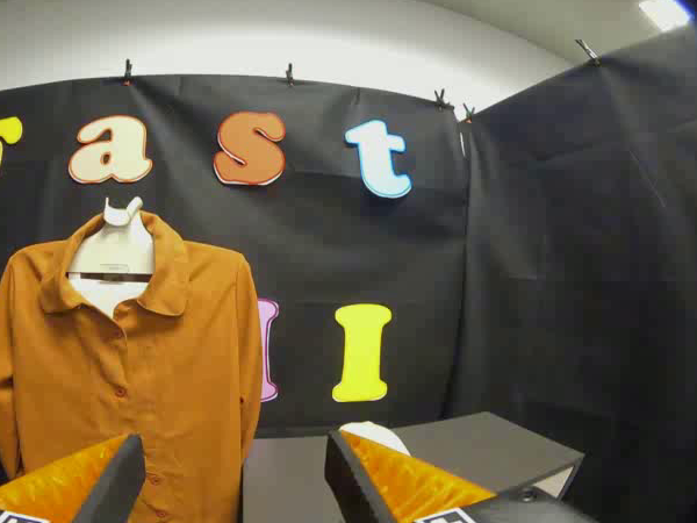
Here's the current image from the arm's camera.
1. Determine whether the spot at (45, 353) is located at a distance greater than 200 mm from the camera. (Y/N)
Y
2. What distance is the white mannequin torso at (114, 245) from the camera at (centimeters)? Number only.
47.8
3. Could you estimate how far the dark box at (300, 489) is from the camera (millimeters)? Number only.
422
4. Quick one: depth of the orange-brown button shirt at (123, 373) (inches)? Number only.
17.0
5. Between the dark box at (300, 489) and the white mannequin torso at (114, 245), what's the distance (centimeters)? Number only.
48.3
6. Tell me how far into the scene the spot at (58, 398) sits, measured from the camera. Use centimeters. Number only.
38.8
